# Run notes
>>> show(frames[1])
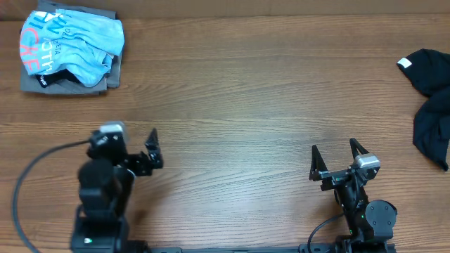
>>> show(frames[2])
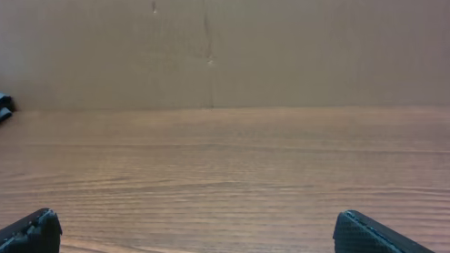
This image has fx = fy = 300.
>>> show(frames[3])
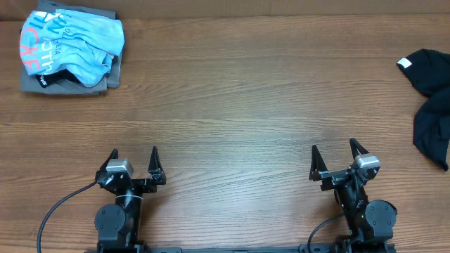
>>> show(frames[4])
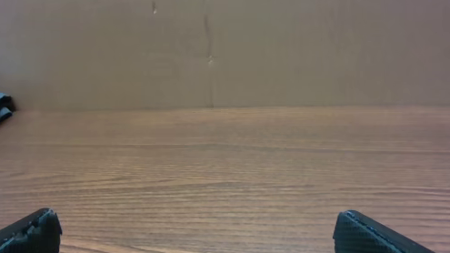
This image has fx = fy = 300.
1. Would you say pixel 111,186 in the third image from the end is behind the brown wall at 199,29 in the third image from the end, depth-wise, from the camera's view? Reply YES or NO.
NO
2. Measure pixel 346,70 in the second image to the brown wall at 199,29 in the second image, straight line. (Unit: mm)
Approximately 295mm.
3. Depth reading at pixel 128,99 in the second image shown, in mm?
It's about 661mm away.
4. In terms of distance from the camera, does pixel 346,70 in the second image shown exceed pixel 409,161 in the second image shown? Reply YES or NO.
YES
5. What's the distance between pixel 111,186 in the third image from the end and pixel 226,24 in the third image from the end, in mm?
roughly 360mm
